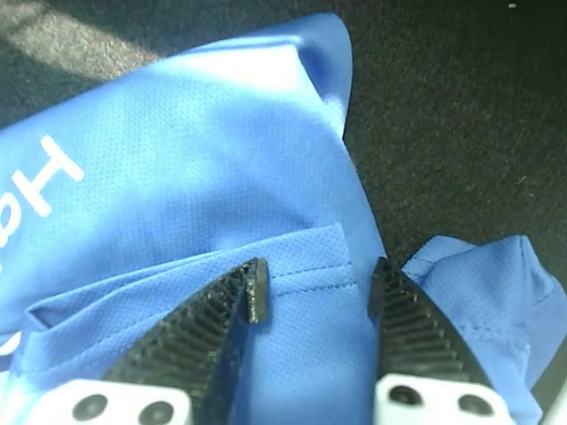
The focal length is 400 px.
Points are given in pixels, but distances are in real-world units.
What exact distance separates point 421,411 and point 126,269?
0.319ft

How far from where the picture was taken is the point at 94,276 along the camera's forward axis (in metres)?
0.131

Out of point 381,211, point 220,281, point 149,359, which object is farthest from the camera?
point 381,211

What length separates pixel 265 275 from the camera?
126mm

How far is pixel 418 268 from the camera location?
148mm

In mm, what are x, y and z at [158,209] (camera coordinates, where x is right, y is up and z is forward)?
(-39, -1, 130)

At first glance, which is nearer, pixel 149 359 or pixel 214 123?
pixel 149 359

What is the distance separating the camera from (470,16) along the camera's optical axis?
0.150 meters

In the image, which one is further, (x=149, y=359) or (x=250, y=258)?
(x=250, y=258)

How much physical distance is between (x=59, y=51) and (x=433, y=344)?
157mm

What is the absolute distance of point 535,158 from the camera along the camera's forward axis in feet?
0.509

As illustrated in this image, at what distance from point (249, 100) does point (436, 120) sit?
0.242 feet

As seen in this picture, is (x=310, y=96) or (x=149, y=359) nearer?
(x=149, y=359)

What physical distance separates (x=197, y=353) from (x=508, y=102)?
142 millimetres

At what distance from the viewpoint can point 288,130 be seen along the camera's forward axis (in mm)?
129

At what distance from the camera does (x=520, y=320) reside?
0.410ft

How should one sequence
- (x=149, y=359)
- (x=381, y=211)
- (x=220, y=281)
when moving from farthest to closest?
(x=381, y=211) > (x=220, y=281) > (x=149, y=359)

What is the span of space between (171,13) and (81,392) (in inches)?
5.05

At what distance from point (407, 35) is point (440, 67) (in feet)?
0.056

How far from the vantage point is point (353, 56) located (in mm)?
151

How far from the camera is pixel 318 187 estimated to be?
13.2 centimetres

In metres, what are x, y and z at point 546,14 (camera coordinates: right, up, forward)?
(0.100, 0.072, 0.150)

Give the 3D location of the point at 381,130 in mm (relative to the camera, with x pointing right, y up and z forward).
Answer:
(39, 29, 154)
